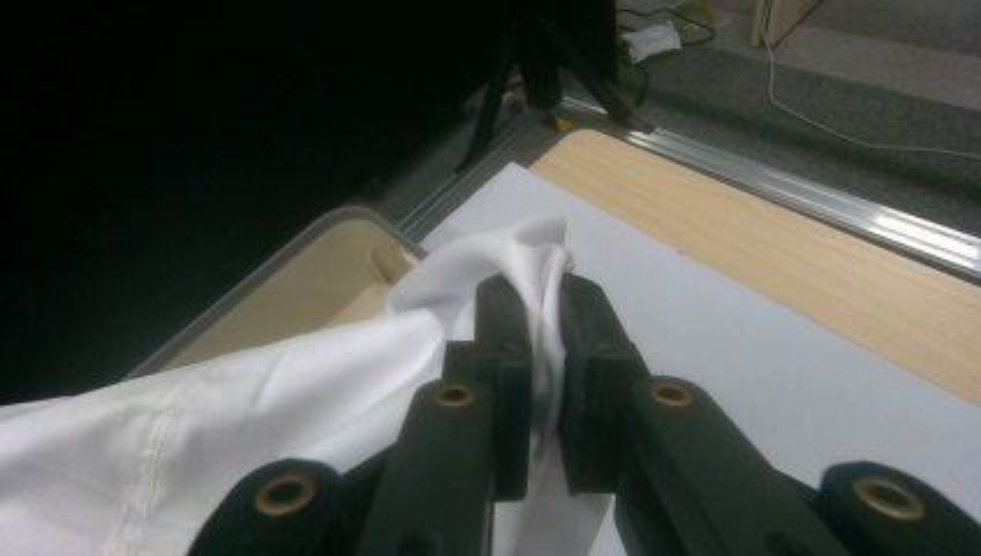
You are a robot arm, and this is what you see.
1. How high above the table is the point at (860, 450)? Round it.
Its height is 0.02 m.
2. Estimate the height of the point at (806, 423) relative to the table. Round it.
Its height is 0.02 m.
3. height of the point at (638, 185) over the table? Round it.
Its height is 0.00 m.
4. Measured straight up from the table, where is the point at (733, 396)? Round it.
Its height is 0.02 m.
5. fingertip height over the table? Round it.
The tips are 0.27 m up.
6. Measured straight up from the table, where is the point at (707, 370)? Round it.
It's 0.02 m up.
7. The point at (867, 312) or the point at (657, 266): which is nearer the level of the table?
The point at (867, 312) is lower.
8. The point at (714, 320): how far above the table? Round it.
It's 0.02 m up.
